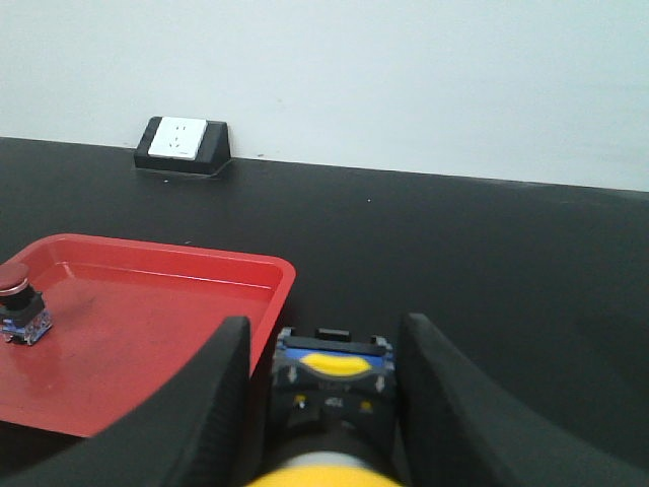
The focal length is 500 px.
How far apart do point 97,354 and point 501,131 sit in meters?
0.67

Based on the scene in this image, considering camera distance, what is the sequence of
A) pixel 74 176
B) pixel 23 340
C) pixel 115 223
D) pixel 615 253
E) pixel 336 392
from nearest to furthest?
pixel 336 392, pixel 23 340, pixel 615 253, pixel 115 223, pixel 74 176

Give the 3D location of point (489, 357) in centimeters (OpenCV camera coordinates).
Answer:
(16.2, 12.6, 49.0)

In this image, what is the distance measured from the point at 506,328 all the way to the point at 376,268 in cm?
16.7

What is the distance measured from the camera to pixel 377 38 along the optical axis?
78.9cm

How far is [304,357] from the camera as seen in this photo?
95 mm

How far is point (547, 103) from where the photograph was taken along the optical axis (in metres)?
0.78

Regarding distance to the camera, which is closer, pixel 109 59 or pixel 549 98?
pixel 549 98

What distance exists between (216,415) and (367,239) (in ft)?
2.00

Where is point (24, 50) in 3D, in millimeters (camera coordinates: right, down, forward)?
(-551, -330, 938)

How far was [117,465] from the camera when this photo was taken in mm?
65

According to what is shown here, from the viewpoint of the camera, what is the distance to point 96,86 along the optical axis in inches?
37.12

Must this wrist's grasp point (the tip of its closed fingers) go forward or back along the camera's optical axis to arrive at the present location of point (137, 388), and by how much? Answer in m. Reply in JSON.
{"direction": "forward", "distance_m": 0.333}

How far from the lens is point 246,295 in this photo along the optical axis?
572mm

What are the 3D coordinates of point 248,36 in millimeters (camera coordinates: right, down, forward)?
(-121, -317, 832)

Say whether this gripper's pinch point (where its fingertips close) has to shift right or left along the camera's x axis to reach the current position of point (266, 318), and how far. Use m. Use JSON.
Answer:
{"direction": "left", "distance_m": 0.055}

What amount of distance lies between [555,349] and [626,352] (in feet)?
0.23

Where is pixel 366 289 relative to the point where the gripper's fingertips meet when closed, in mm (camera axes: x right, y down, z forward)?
(51, 42, 463)

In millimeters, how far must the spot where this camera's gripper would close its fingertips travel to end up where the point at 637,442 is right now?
409

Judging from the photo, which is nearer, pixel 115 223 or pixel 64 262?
pixel 64 262

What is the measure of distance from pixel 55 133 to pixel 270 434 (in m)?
1.08

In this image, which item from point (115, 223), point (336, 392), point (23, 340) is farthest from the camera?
point (115, 223)

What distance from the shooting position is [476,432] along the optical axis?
73 mm

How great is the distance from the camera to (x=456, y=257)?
64.6cm

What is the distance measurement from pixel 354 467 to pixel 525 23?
0.80 meters

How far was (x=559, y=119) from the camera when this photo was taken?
0.79m

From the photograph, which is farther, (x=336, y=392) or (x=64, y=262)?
(x=64, y=262)
